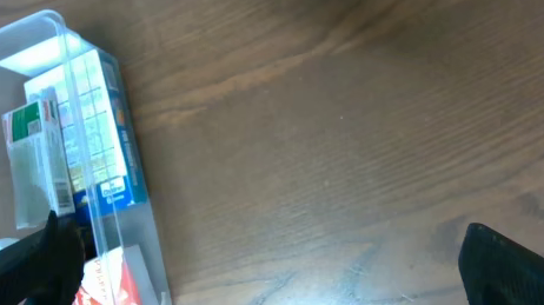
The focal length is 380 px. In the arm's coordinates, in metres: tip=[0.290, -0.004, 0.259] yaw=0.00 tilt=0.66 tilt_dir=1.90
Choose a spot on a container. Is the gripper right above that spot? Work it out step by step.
Container: at (34, 45)
Spot straight below the gripper: (343, 205)
Error right in the image ≈ -0.298 m
Error up in the image ≈ 0.154 m
Image right, in the arm's axes = (cos(yaw), sin(yaw)) = (cos(0.00), sin(0.00)) = (1.000, 0.000)
Image up, in the arm's axes = (-sin(yaw), cos(yaw)) = (0.000, 1.000)
Move = error right × image right + error up × image up = -0.298 × (1.000, 0.000) + 0.154 × (0.000, 1.000) = (-0.298, 0.154) m
Goal = tip + move = (0.290, -0.004) + (-0.298, 0.154) = (-0.008, 0.150) m
Length of the move = √((-0.298)² + 0.154²) = 0.335 m
Lined up (within 0.02 m)? 0.335 ≥ 0.02, so no
